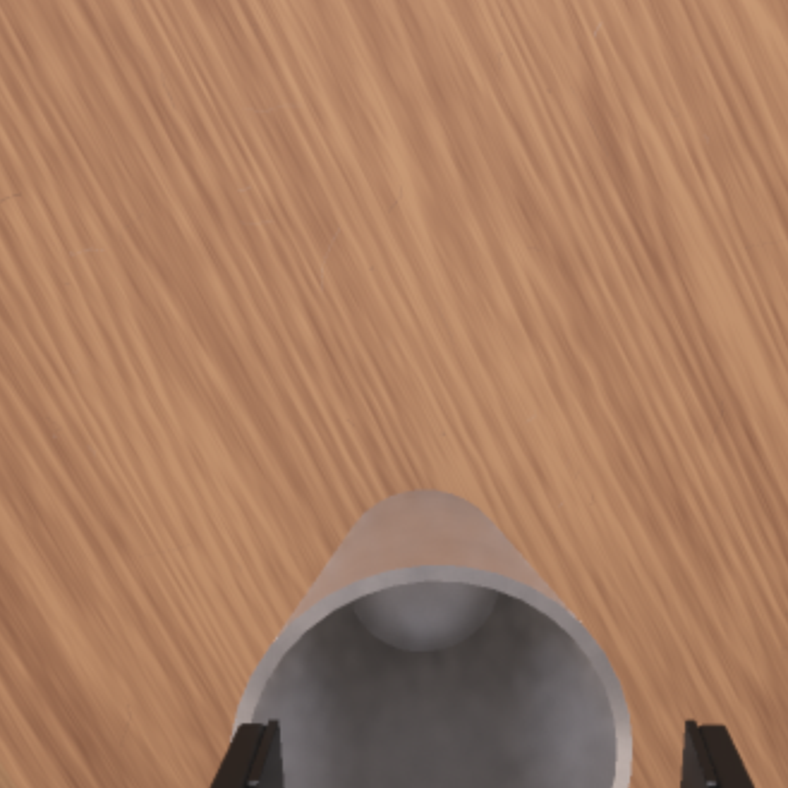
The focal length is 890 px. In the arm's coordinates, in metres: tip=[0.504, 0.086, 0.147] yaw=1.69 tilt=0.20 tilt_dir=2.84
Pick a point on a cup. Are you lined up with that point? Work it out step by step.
Cup: pixel (437, 731)
Going straight down, the gripper lands at: (450, 559)
Offset right in the picture ≈ -0.006 m
Offset up in the picture ≈ -0.033 m
Picture right, in the arm's axes = (cos(yaw), sin(yaw)) = (cos(1.69), sin(1.69)) = (-0.119, 0.993)
Picture up, in the arm's axes = (-sin(yaw), cos(yaw)) = (-0.993, -0.119)
Move = offset right × picture right + offset up × picture up = -0.006 × (-0.119, 0.993) + (-0.033) × (-0.993, -0.119) = (0.033, -0.002) m
Target = tip + move = (0.504, 0.086) + (0.033, -0.002) = (0.537, 0.084) m
Length of the move = √(0.033² + (-0.002)²) = 0.033 m
Lined up (within 0.02 m)? 0.033 ≥ 0.02, so no
